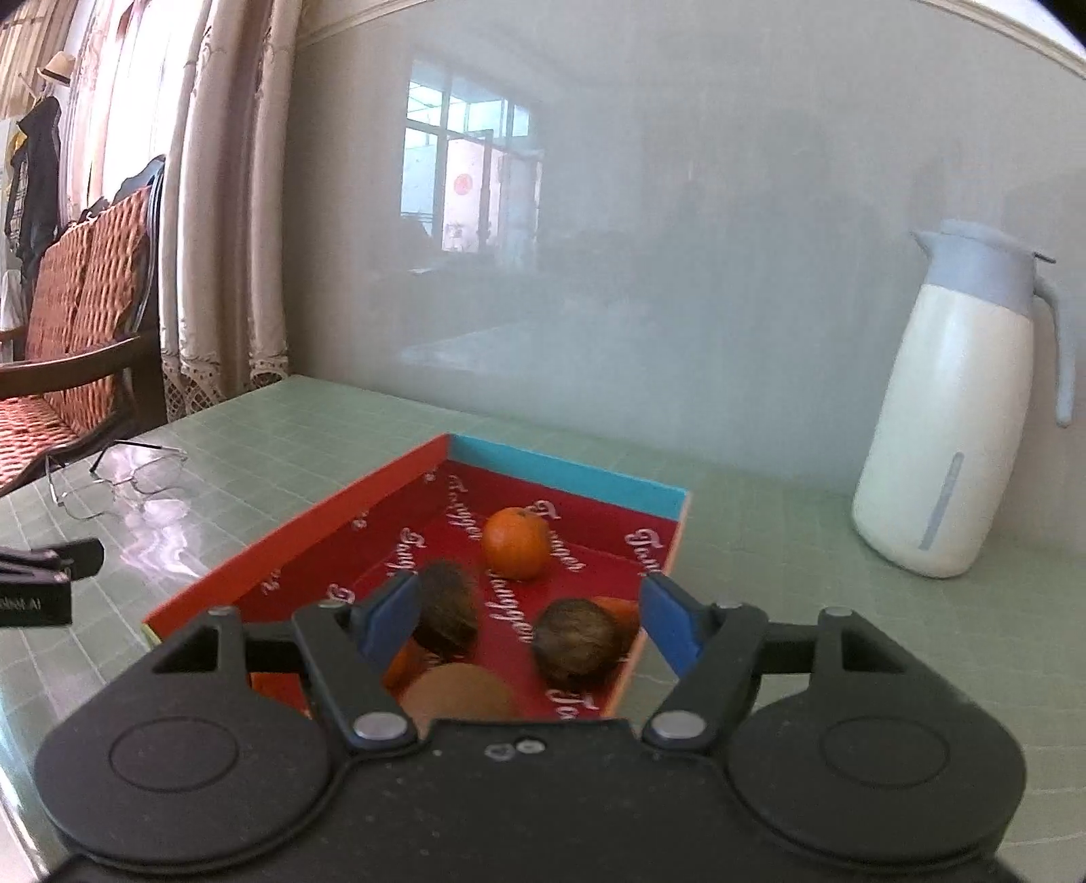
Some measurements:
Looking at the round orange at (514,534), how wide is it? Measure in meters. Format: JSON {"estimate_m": 0.038}
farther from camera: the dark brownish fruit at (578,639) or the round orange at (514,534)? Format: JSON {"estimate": "round orange"}
